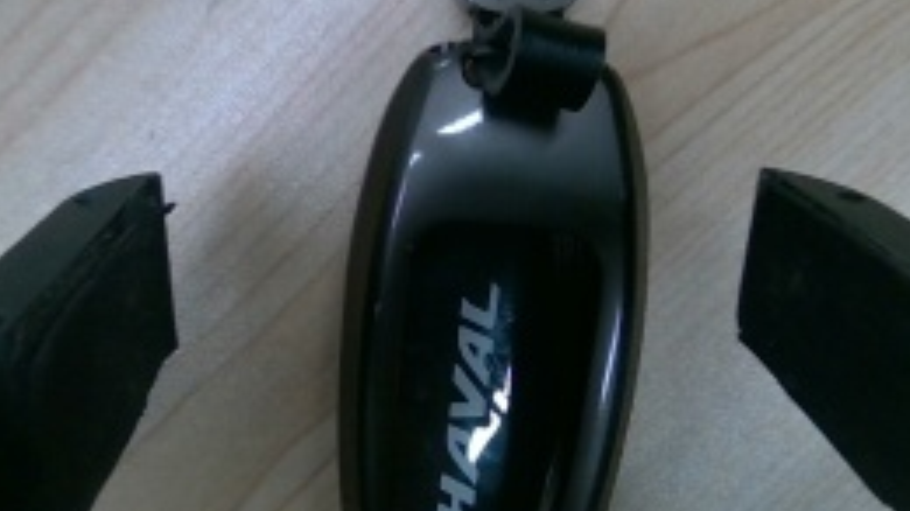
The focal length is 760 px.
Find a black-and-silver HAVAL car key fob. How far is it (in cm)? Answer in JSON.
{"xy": [498, 232], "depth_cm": 10.4}
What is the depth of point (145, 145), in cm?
12.1
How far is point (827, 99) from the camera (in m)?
0.12
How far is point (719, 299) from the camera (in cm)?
11.9
